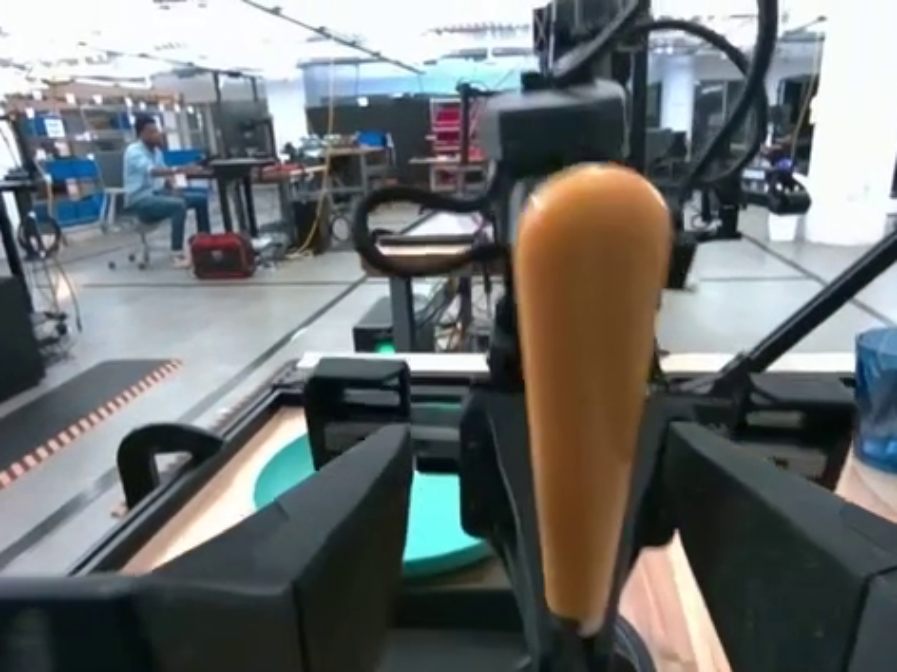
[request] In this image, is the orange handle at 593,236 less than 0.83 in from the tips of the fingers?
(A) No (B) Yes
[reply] A
